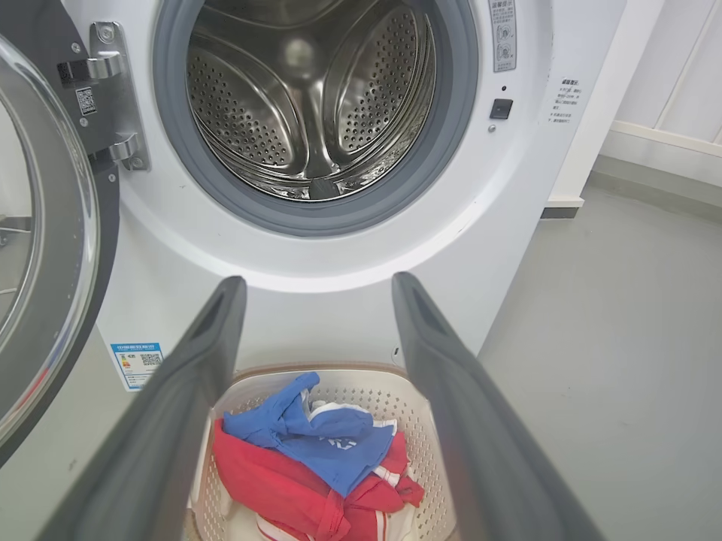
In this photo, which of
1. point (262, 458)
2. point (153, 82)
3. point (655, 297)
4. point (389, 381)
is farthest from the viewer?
point (655, 297)

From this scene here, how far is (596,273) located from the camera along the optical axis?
1.051 metres

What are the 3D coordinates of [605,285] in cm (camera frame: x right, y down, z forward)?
(64.6, 4.1, 101.5)

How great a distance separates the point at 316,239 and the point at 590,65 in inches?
14.35

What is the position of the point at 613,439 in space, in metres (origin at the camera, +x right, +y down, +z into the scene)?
(0.429, 0.288, 0.653)

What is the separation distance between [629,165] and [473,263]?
1.602m

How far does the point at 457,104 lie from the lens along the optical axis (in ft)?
1.365

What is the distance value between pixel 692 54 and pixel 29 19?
6.696 ft

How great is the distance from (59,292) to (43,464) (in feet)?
1.408

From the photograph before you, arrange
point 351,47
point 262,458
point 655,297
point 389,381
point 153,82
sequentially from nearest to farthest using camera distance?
point 153,82 → point 262,458 → point 389,381 → point 351,47 → point 655,297

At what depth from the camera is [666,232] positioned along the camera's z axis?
4.233 feet

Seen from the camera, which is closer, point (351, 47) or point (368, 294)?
point (368, 294)

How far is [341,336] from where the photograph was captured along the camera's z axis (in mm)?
582

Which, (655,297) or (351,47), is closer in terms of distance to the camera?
(351,47)

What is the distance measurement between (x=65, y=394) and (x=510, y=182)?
766 millimetres

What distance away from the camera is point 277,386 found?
507 millimetres

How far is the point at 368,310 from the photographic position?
55.8 cm

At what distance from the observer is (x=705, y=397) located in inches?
29.20

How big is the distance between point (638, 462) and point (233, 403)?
65.3 centimetres

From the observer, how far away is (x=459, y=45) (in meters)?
0.379

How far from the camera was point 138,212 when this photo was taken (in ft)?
1.336

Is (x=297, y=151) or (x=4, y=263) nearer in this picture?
(x=4, y=263)

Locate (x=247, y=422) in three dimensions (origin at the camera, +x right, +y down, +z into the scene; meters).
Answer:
(-0.132, 0.176, 0.421)
